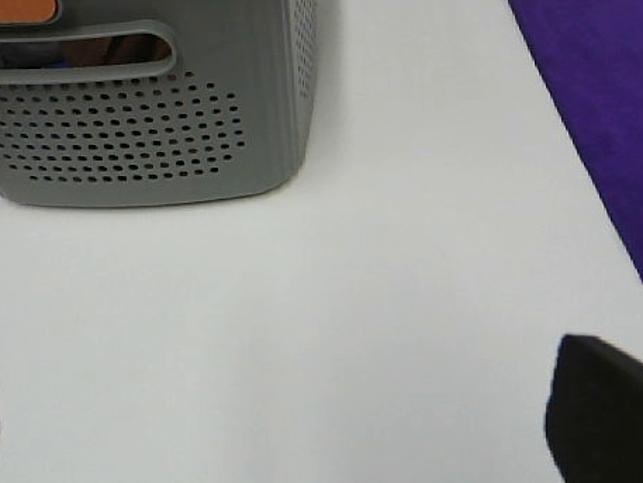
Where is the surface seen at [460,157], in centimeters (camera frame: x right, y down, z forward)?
(9.8, -6.0, 49.7)

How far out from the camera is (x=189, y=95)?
0.40 m

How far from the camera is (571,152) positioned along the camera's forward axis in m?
0.49

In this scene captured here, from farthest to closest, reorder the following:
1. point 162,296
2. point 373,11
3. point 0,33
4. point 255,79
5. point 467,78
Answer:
point 373,11, point 467,78, point 162,296, point 255,79, point 0,33

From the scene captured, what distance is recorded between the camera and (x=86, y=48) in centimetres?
42.2

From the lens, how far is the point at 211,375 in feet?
1.33

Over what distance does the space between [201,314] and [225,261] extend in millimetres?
42

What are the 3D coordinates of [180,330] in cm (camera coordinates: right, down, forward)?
(-8.6, 5.4, 42.5)

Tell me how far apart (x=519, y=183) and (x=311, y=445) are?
0.741 feet

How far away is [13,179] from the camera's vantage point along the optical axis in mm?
463

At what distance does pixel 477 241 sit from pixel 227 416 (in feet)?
0.62

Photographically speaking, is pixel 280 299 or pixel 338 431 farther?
pixel 280 299

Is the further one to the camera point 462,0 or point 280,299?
point 462,0

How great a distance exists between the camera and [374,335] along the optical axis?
1.356ft

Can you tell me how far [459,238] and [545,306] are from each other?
0.218 ft

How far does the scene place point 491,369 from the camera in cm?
39.6

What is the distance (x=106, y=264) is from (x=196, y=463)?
155mm

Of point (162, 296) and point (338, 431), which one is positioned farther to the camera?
point (162, 296)

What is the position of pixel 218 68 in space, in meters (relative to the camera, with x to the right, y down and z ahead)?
(-0.058, -0.097, 0.383)

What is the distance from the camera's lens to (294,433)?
381mm

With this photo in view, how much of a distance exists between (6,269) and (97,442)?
0.496 ft

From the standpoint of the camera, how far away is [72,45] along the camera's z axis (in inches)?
16.73

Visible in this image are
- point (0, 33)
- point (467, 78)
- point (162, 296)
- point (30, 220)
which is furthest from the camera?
point (467, 78)
